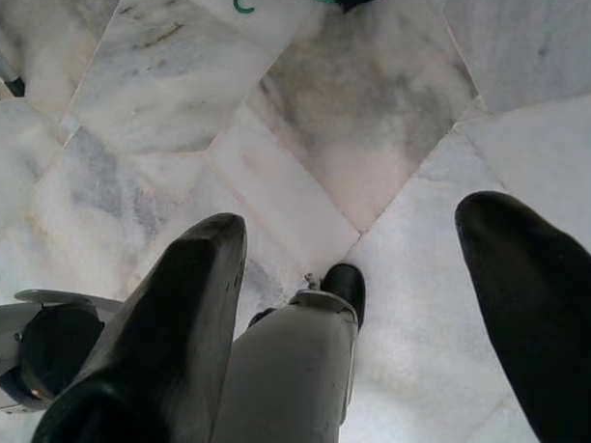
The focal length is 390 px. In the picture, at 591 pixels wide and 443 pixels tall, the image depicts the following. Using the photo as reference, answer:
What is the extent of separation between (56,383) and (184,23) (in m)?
0.647

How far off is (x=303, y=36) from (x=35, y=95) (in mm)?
558

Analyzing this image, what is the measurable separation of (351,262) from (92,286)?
1.596 feet

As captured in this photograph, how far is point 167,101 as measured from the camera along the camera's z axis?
72.1cm

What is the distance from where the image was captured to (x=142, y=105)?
73.1 cm

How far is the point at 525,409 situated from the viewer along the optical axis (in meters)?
0.075

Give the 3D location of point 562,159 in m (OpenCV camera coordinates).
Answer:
(0.413, -0.096, 0.597)

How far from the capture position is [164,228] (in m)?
0.710

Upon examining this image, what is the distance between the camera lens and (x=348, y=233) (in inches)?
25.53

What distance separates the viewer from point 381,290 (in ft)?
2.084

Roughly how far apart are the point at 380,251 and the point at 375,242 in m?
0.017

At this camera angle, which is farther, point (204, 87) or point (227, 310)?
point (204, 87)

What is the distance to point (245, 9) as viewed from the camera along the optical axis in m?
0.699

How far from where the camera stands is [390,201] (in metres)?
0.638

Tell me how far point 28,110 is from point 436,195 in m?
0.806

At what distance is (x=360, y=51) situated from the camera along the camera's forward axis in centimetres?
65.6

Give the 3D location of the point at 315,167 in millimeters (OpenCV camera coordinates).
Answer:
(34, -93, 663)

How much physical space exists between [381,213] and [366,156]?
3.87 inches

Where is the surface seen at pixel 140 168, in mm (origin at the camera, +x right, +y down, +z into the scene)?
(-290, -100, 725)

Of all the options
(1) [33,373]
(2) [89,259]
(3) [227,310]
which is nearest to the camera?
(3) [227,310]

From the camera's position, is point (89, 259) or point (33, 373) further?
point (89, 259)

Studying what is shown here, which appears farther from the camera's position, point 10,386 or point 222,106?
point 222,106

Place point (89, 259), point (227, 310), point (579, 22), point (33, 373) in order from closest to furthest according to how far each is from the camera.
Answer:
point (227, 310)
point (33, 373)
point (579, 22)
point (89, 259)
